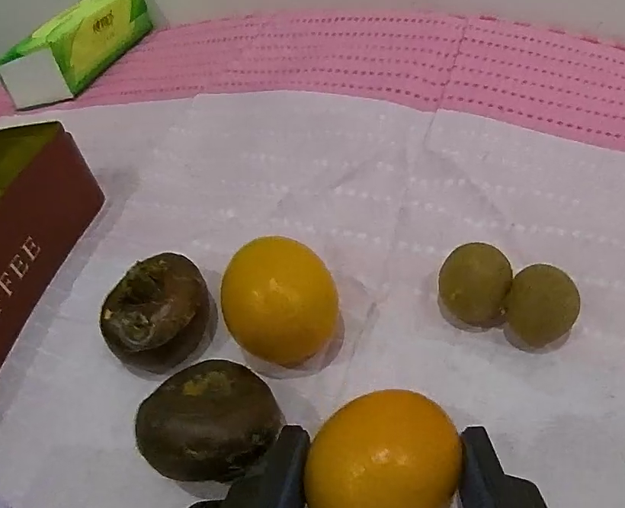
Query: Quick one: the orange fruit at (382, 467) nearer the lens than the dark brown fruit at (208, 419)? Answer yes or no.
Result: Yes
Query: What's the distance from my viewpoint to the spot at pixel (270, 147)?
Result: 233 millimeters
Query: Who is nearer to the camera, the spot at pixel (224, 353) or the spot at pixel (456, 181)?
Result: The spot at pixel (224, 353)
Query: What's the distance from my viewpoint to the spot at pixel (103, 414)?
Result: 149 millimeters
